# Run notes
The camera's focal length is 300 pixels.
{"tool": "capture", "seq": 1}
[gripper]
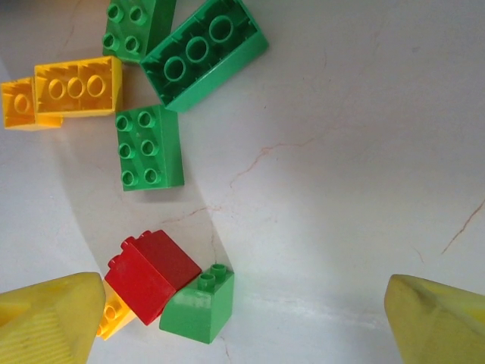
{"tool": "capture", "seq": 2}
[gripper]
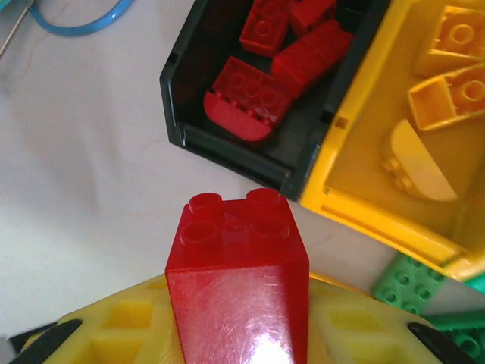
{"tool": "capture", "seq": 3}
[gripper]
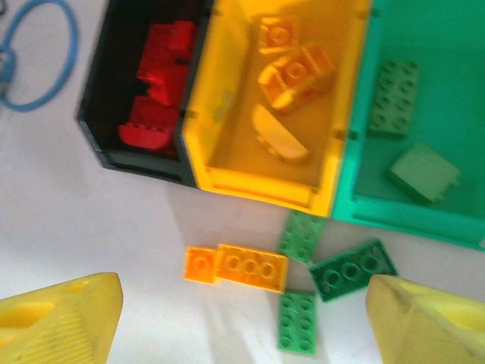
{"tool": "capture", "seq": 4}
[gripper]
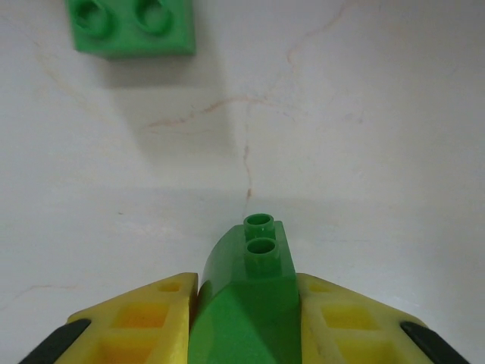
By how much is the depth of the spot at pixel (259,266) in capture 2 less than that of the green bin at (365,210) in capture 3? 16.2 cm
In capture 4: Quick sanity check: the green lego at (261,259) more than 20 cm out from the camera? no
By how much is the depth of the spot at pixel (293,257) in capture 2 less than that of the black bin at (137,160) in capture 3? 23.2 cm
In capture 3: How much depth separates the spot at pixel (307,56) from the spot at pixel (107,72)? 4.2 cm
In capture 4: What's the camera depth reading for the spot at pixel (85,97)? 10.5 cm
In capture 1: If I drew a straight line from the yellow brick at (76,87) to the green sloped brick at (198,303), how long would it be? 15.0 cm
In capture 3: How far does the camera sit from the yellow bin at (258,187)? 25.5 cm
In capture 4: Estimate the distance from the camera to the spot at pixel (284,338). 7.5 cm
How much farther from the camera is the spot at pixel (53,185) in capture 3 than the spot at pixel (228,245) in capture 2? 31.0 cm
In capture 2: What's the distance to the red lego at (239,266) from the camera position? 6.4 cm
